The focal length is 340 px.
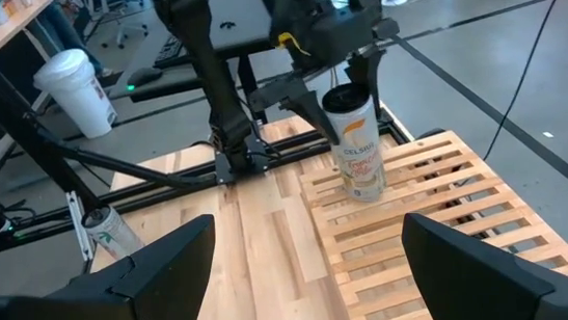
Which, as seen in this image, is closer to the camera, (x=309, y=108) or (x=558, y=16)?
(x=309, y=108)

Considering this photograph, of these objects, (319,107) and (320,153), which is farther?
(320,153)

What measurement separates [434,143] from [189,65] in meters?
0.93

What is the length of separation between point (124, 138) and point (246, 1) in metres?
1.81

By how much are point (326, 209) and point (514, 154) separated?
1742 millimetres

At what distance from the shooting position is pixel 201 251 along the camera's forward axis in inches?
3.58

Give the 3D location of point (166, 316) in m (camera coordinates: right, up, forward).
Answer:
(-0.025, -0.034, 0.070)

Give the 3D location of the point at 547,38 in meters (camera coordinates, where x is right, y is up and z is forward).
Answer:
(1.978, 0.906, 2.525)

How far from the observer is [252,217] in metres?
0.70

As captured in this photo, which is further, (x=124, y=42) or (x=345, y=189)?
(x=124, y=42)

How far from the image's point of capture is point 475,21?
2962 millimetres

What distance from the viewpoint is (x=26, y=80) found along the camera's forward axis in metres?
3.12

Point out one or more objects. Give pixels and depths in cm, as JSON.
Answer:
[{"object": "white canned beverage", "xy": [359, 150], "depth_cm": 39.9}]

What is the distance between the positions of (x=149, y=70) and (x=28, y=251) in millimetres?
1560

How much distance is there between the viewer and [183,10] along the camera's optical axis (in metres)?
0.53

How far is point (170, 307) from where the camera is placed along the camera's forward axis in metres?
0.07

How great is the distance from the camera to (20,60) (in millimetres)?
3033

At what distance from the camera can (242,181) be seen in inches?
31.23
